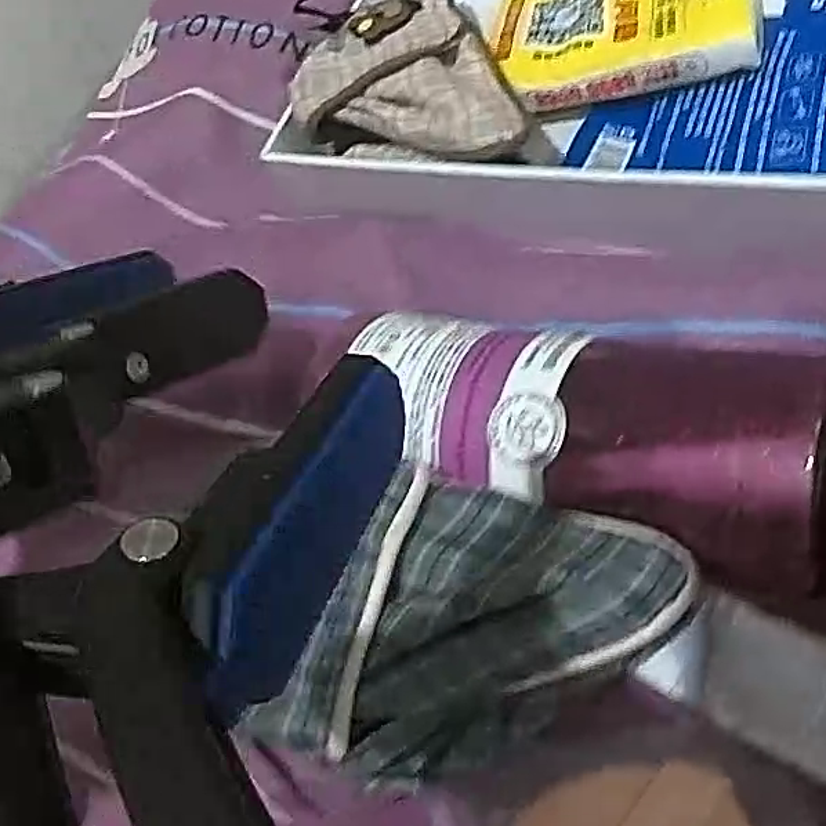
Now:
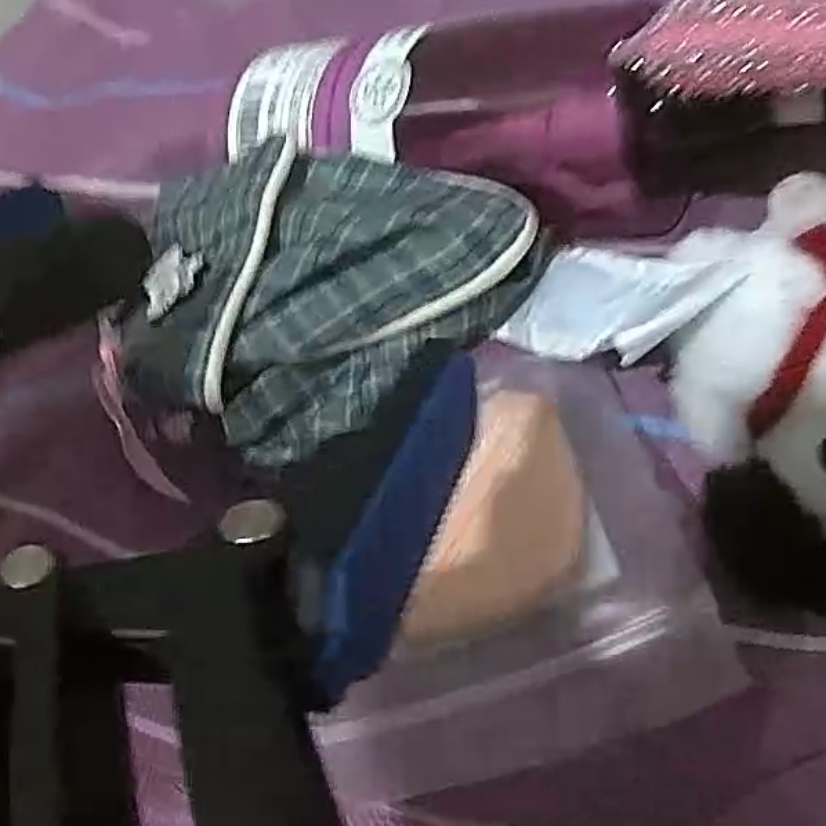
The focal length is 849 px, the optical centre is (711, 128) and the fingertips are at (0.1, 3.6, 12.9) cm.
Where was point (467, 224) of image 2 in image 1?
[625, 584]
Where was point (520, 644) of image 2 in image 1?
out of view
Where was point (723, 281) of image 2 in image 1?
out of view
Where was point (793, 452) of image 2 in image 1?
out of view
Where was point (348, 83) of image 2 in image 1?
[487, 404]
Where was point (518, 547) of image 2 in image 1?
out of view
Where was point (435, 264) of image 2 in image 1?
[587, 626]
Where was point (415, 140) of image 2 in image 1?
[562, 478]
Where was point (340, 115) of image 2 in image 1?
[476, 440]
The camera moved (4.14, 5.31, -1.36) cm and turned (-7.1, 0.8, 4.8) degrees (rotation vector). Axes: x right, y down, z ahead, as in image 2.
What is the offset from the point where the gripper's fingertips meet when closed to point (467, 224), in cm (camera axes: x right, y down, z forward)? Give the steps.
Match in image 1: (625, 584)
Lens distortion: too large to triangulate
Depth by eye ≈ 16.6 cm
Right of the camera = (x - centre x) × depth / focal length = (467 - 711) × 16.6 / 849 = -4.8 cm
Down from the camera = (y - centre y) × depth / focal length = (224 - 128) × 16.6 / 849 = 1.9 cm
Offset = (right, down, depth) - fingertips = (-4.8, 1.9, 16.6) - (0.1, 3.6, 12.9) = (-4.9, -1.7, 3.7) cm
Between the fingers? no
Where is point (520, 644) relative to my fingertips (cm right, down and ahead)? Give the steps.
Match in image 1: out of view, so can't triangulate
Depth by eye ≈ 11.2 cm
Right of the camera ≈ -3.0 cm
Down from the camera ≈ 8.0 cm
Offset = (right, down, depth) - fingertips = (-3.0, 8.0, 11.2) - (0.1, 3.6, 12.9) = (-3.1, 4.4, -1.7) cm
Between the fingers? no
